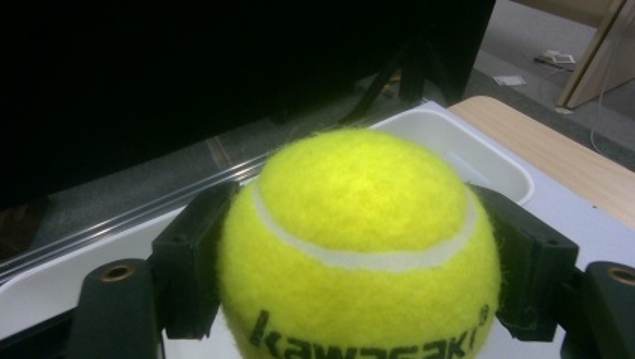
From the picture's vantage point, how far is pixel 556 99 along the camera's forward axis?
1.509 metres

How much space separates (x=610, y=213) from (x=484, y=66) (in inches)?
67.51

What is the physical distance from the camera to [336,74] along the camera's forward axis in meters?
1.245

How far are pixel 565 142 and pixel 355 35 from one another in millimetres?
936

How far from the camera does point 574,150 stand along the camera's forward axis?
0.361 meters

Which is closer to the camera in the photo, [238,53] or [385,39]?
[238,53]

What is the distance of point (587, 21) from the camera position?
4.193 feet

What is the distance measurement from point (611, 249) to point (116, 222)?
1.288 metres

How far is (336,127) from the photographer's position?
4.698 ft

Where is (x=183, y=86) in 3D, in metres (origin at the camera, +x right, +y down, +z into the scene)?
(-0.391, -0.279, 0.955)

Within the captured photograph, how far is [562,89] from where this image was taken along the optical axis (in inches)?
61.38

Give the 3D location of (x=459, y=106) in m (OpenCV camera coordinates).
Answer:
(0.188, -0.097, 0.426)

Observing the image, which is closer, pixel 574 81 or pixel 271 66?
pixel 271 66

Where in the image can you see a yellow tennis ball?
(352, 195)

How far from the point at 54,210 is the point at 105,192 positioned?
6.98 inches

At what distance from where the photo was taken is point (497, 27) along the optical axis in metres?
2.067

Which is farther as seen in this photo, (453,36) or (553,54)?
(553,54)

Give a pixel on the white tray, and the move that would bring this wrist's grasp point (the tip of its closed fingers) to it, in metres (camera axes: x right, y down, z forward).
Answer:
[479, 153], offset (0.097, -0.026, 0.097)

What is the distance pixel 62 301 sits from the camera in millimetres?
172
